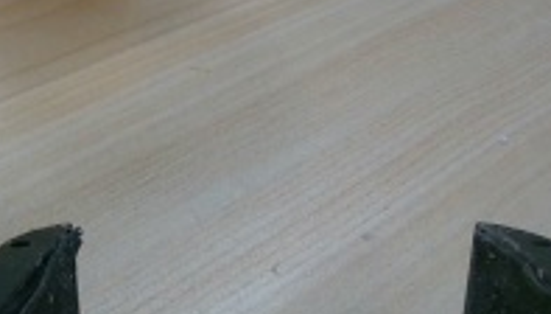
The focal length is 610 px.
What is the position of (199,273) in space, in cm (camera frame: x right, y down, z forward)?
(-1.8, 2.8, 14.1)

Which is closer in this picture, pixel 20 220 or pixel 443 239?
pixel 20 220

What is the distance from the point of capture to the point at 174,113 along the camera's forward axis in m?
0.17

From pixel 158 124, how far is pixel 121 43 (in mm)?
36

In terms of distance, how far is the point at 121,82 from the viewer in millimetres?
179

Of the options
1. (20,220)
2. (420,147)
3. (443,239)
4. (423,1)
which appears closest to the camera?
(20,220)

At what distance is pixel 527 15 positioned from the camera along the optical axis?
0.791 feet

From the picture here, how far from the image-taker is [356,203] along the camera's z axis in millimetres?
165

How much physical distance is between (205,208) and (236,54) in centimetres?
6.3

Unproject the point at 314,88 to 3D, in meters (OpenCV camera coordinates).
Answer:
(0.012, -0.021, 0.193)

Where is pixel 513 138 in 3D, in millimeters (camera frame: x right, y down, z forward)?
(72, -5, 195)

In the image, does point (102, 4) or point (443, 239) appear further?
point (102, 4)

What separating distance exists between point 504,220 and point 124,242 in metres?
0.10

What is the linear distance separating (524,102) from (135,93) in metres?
0.12

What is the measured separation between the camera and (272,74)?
0.19m

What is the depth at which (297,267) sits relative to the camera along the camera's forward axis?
148 millimetres

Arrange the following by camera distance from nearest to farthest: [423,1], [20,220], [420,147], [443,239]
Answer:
[20,220] → [443,239] → [420,147] → [423,1]

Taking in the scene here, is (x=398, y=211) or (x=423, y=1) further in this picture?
(x=423, y=1)

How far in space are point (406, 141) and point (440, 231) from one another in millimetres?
32

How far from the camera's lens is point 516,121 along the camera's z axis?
0.20m

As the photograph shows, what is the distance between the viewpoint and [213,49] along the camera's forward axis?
0.646ft

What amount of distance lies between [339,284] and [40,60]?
0.358 ft

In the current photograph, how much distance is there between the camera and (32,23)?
19.0cm
